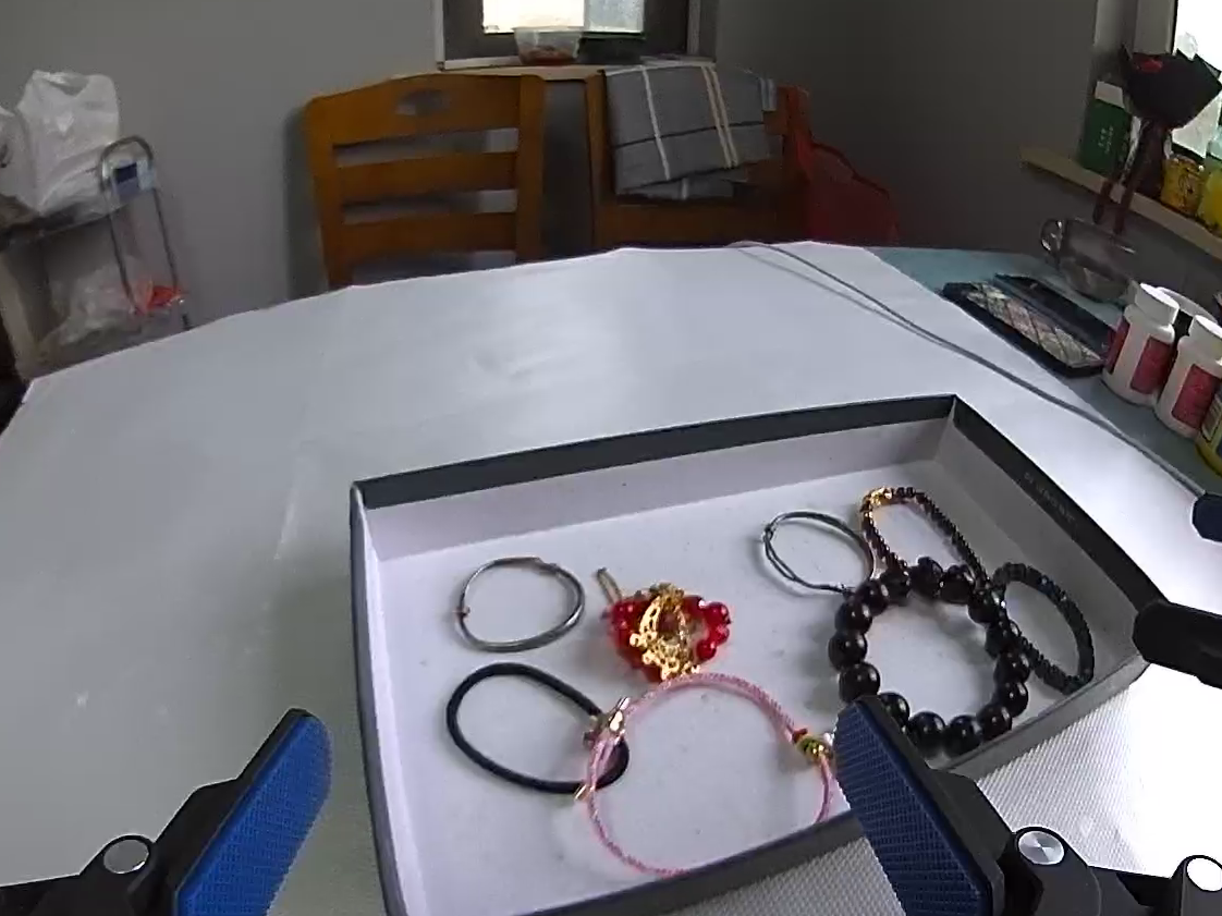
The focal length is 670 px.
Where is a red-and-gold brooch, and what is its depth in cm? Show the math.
Location: (667, 626)
Edges: (606, 621), (723, 645)
Span in pixels = sqrt((723 - 606)^2 + (645 - 621)^2) = 119 px
Physical span ≈ 4.2 cm
Distance from the camera = focal length * physical span / span in pixels = 670 * 4.2 / 119 = 23.6 cm
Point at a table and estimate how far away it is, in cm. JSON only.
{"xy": [260, 463], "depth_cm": 32.3}
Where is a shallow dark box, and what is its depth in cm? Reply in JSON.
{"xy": [652, 453], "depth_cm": 27.4}
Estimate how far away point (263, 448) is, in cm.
33.3
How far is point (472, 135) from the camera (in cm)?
102.4
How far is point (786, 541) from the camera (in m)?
0.277
